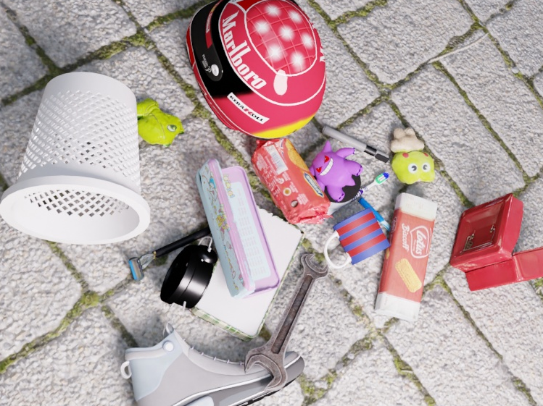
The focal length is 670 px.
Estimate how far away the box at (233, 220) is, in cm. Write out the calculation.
Opposite edges: (214, 159), (256, 293)
Actual size ≈ 21.6 cm
Size in pixels = √((256 − 214)² + (293 − 159)²) = 140 px
Depth = focal length × actual size ÷ size in pixels = 670 × 21.6 ÷ 140 = 103.4 cm
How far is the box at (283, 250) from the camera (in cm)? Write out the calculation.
Opposite edges: (278, 217), (221, 329)
Actual size ≈ 20.3 cm
Size in pixels = √((278 − 221)² + (329 − 217)²) = 126 px
Depth = focal length × actual size ÷ size in pixels = 670 × 20.3 ÷ 126 = 107.9 cm
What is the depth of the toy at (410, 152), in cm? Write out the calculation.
Opposite edges: (409, 127), (409, 184)
Actual size ≈ 11.1 cm
Size in pixels = 184 − 127 = 57 px
Depth = focal length × actual size ÷ size in pixels = 670 × 11.1 ÷ 57 = 130.5 cm
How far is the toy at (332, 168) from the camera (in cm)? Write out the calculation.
Opposite edges: (329, 141), (329, 201)
Actual size ≈ 10.2 cm
Size in pixels = 201 − 141 = 60 px
Depth = focal length × actual size ÷ size in pixels = 670 × 10.2 ÷ 60 = 113.9 cm
